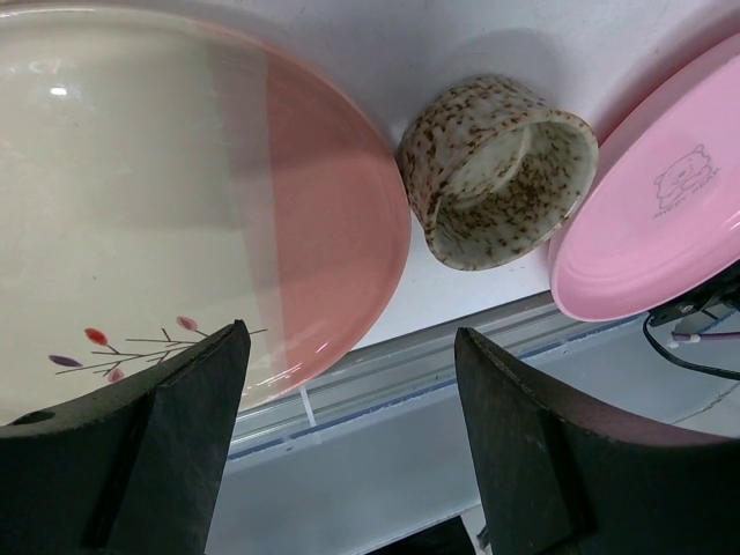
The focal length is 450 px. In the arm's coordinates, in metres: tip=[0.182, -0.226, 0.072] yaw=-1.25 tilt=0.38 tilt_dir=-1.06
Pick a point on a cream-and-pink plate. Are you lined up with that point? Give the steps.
Cream-and-pink plate: at (193, 185)
Spot straight below the gripper: (303, 226)
Error right in the image ≈ -0.036 m
Error up in the image ≈ 0.029 m
Image right, in the arm's axes = (cos(yaw), sin(yaw)) = (cos(-1.25), sin(-1.25)) = (0.315, -0.949)
Image up, in the arm's axes = (-sin(yaw), cos(yaw)) = (0.949, 0.315)
Move = error right × image right + error up × image up = -0.036 × (0.315, -0.949) + 0.029 × (0.949, 0.315) = (0.016, 0.043) m
Goal = tip + move = (0.182, -0.226) + (0.016, 0.043) = (0.198, -0.183) m
Length of the move = √(0.016² + 0.043²) = 0.046 m
Lined up (within 0.02 m)? 0.046 ≥ 0.02, so no
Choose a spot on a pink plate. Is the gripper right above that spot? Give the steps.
Pink plate: at (656, 228)
Spot straight below the gripper: (303, 226)
Error right in the image ≈ 0.229 m
Error up in the image ≈ -0.068 m
Image right, in the arm's axes = (cos(yaw), sin(yaw)) = (cos(-1.25), sin(-1.25)) = (0.315, -0.949)
Image up, in the arm's axes = (-sin(yaw), cos(yaw)) = (0.949, 0.315)
Move = error right × image right + error up × image up = 0.229 × (0.315, -0.949) + (-0.068) × (0.949, 0.315) = (0.008, -0.239) m
Goal = tip + move = (0.182, -0.226) + (0.008, -0.239) = (0.190, -0.465) m
Length of the move = √(0.008² + (-0.239)²) = 0.239 m
Lined up (within 0.02 m)? 0.239 ≥ 0.02, so no
